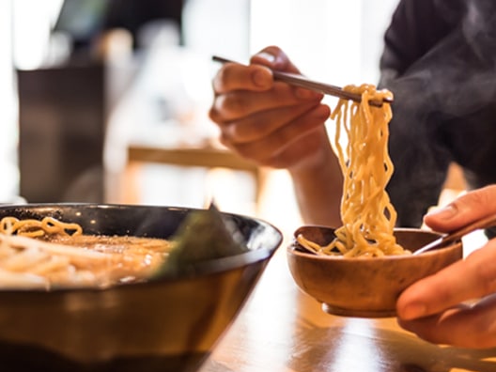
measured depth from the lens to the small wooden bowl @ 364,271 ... 819 millimeters.
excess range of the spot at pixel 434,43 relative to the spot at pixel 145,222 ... 590 millimeters.
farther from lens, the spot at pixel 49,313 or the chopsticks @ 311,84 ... The chopsticks @ 311,84.
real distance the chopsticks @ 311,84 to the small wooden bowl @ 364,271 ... 260 millimeters.
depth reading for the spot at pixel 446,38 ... 1461 millimeters.
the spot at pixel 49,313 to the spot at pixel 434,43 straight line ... 947 millimeters.
